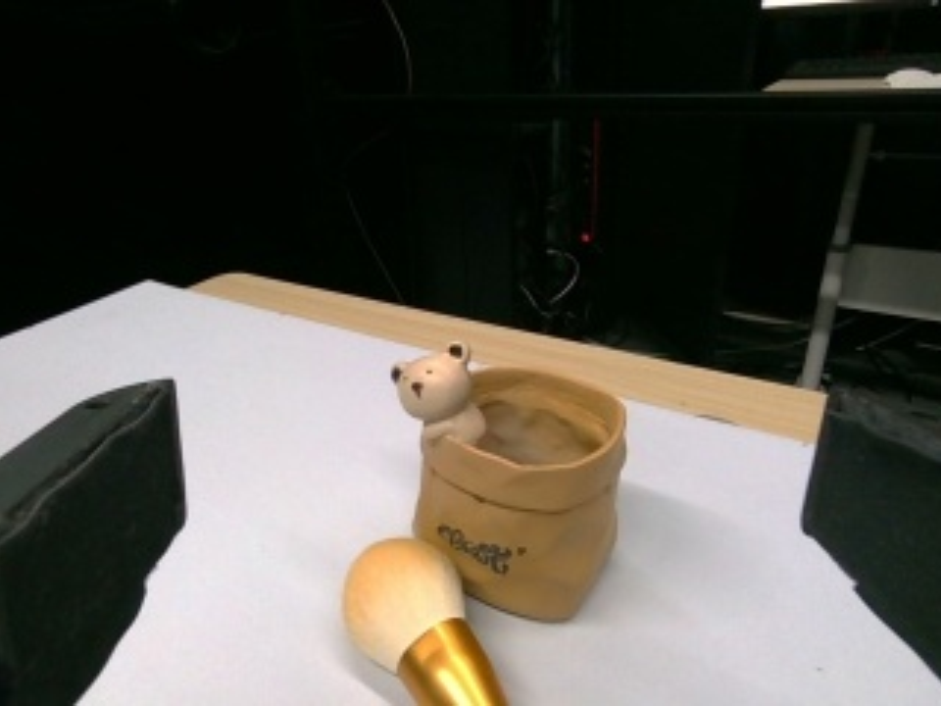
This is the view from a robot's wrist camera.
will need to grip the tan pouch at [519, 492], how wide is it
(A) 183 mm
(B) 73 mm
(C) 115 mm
(B)
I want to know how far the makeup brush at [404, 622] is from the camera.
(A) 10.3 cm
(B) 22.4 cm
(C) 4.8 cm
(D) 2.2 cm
(B)
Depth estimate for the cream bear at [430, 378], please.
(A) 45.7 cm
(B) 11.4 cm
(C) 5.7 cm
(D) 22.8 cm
(D)
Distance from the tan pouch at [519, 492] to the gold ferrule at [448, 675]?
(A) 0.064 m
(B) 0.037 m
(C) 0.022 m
(A)
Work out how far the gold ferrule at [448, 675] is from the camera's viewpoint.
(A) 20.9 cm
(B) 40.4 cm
(A)
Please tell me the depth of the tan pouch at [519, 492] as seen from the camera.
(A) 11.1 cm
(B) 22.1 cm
(B)
